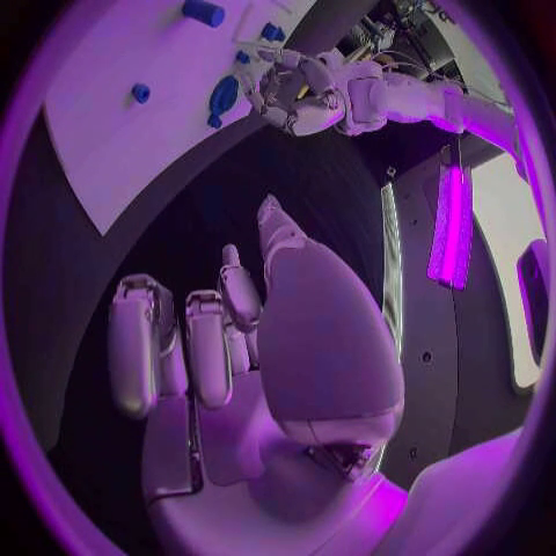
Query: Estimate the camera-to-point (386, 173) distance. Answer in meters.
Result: 2.19 m.
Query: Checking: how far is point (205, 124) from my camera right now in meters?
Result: 0.21 m.
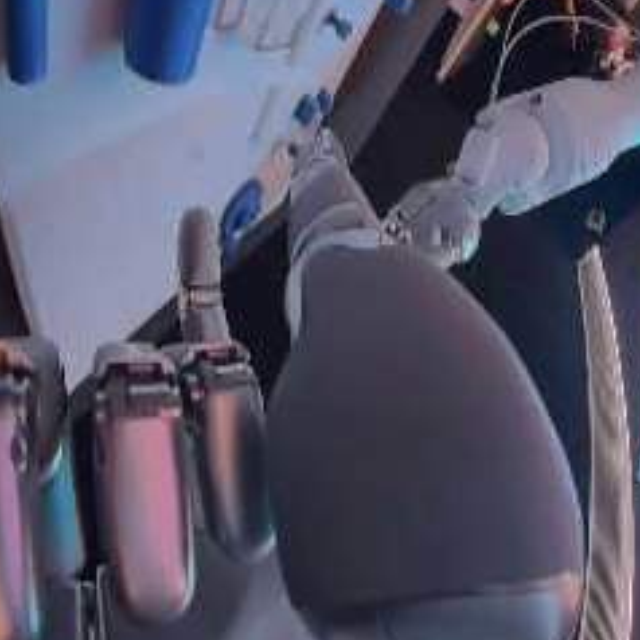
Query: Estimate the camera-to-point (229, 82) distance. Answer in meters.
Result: 0.21 m.
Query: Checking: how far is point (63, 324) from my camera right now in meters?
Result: 0.21 m.
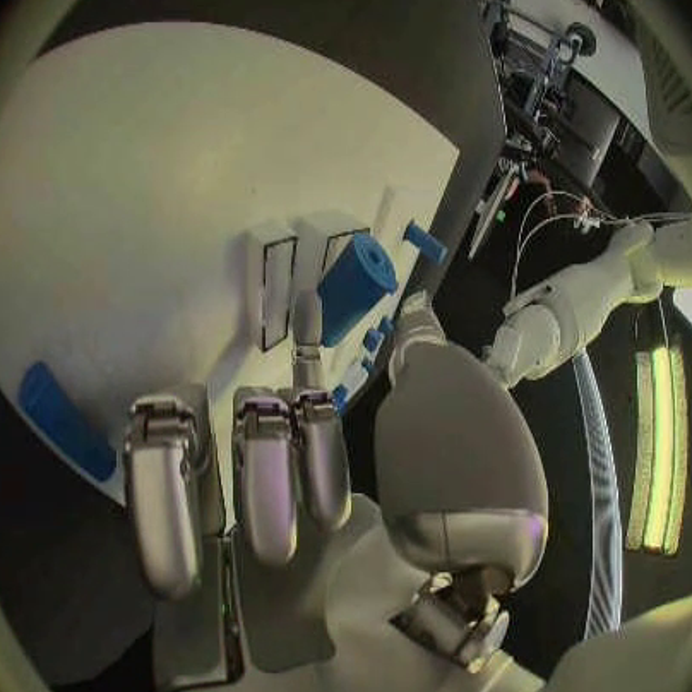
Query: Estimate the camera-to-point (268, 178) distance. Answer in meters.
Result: 0.09 m.
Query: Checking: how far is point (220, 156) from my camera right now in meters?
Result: 0.07 m.
